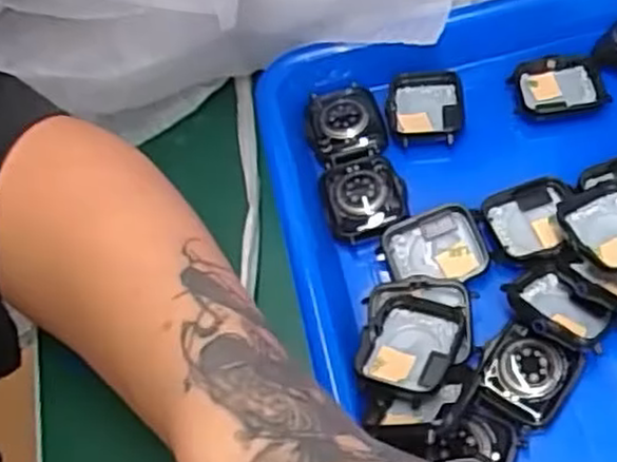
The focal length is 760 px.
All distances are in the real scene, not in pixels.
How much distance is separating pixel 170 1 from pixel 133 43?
3.9 centimetres

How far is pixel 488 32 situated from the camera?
394mm

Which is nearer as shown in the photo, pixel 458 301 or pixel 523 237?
pixel 458 301

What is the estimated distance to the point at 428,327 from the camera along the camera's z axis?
314 millimetres

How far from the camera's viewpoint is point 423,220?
34.3cm

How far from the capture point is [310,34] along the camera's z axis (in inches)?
15.84

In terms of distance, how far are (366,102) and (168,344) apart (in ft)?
0.711

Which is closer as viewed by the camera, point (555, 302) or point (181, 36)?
point (555, 302)

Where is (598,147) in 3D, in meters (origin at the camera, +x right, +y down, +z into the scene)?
(0.147, -0.043, 0.368)

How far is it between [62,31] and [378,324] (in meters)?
0.200

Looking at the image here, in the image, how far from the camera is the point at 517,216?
0.345 meters

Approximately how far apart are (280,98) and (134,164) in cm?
11.2

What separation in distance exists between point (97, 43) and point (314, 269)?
14.7 centimetres

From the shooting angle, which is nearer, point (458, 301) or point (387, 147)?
point (458, 301)

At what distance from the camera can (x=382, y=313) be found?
12.49 inches

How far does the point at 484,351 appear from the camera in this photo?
30.7 cm

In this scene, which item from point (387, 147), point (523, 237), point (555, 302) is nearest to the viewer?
point (555, 302)

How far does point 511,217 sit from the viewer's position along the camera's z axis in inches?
13.54

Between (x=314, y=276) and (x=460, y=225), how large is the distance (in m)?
0.070

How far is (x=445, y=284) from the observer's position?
317mm

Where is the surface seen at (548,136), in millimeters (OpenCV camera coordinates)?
(123, -49, 375)

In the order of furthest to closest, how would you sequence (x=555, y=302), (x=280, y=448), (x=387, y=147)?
(x=387, y=147), (x=555, y=302), (x=280, y=448)

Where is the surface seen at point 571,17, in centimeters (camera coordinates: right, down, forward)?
(14.1, -11.5, 39.4)
